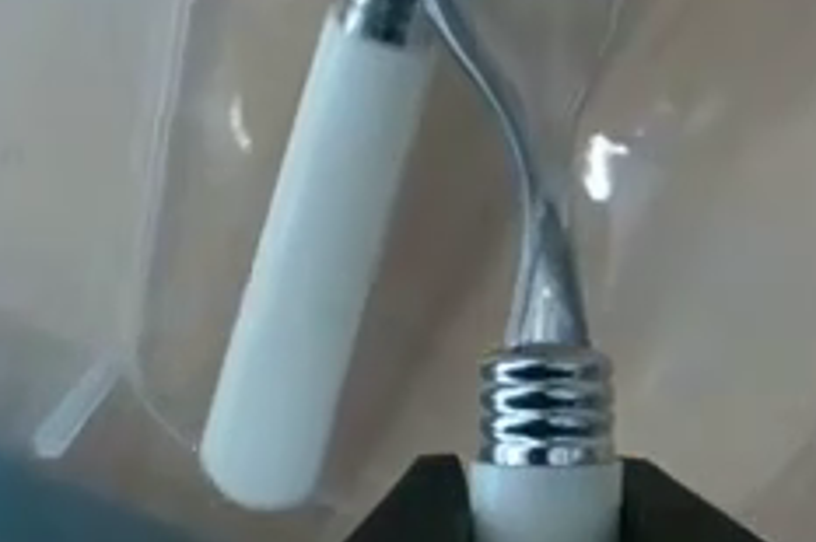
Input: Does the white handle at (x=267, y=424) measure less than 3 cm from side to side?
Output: yes
